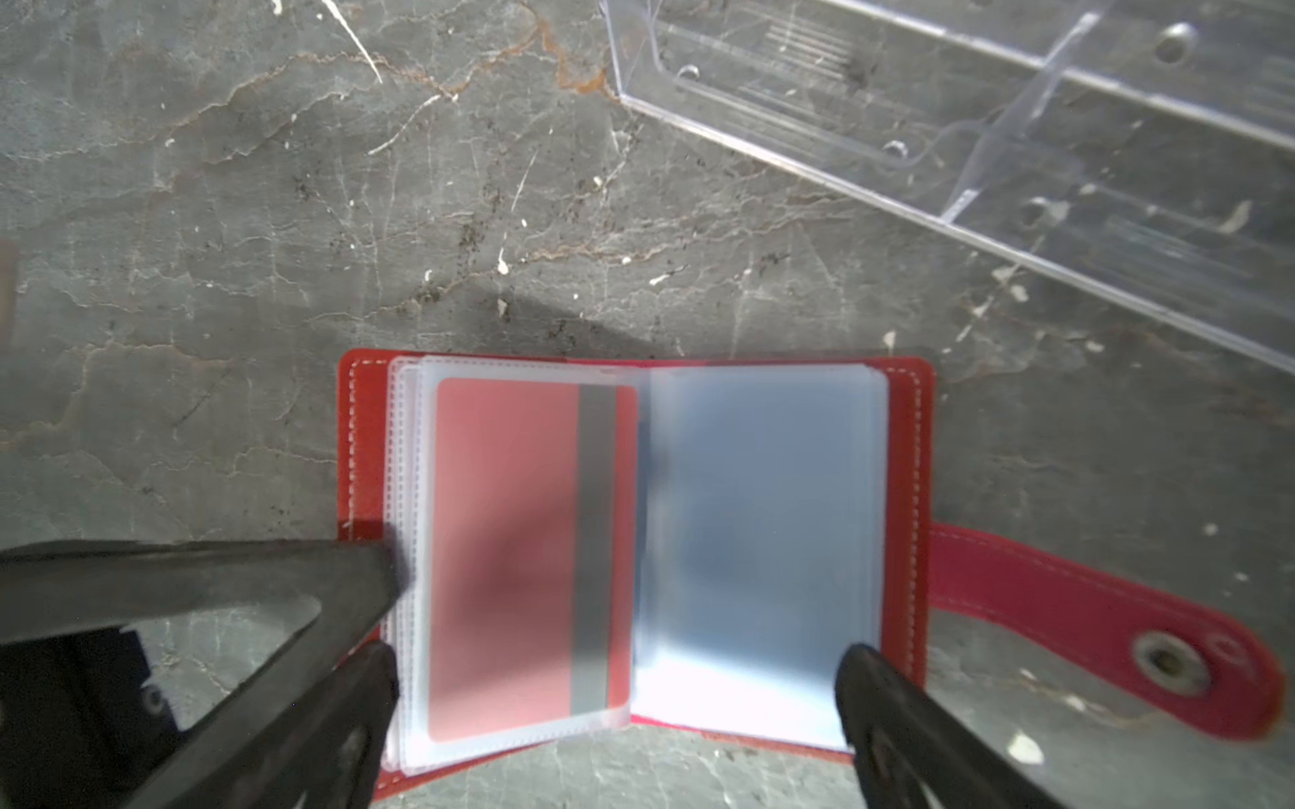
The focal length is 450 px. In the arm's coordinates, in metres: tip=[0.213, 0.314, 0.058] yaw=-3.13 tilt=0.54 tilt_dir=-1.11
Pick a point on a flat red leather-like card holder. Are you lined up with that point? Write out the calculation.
Flat red leather-like card holder: pixel (759, 532)
Going straight down, the gripper lands at: (641, 606)
Error right in the image ~ 0.031 m
Error up in the image ~ 0.020 m
Image right, in the arm's axes = (cos(yaw), sin(yaw)) = (cos(-3.13), sin(-3.13)) = (-1.000, -0.012)
Image up, in the arm's axes = (-sin(yaw), cos(yaw)) = (0.012, -1.000)
Move = error right * image right + error up * image up = 0.031 * (-1.000, -0.012) + 0.020 * (0.012, -1.000) = (-0.031, -0.020) m
New position = tip + move = (0.213, 0.314) + (-0.031, -0.020) = (0.182, 0.294) m
Length of the move = sqrt((-0.031)**2 + (-0.020)**2) = 0.037 m
Lined up (within 0.02 m)? 0.037 >= 0.02, so no
